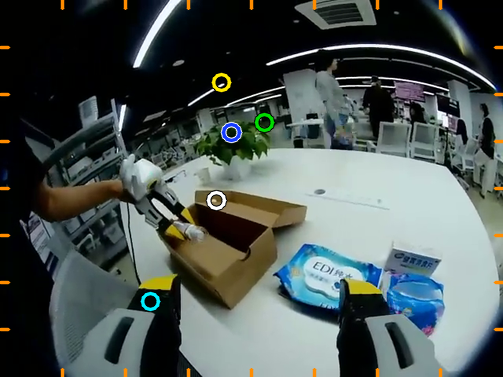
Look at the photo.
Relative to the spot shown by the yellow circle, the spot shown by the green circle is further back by 1.322 metres.
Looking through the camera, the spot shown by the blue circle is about 0.699 metres away.
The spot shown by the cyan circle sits 0.066 metres from the camera.
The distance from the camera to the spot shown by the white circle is 0.554 metres.
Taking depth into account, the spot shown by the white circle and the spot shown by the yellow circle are 5.382 metres apart.
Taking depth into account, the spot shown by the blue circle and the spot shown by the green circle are 5.498 metres apart.
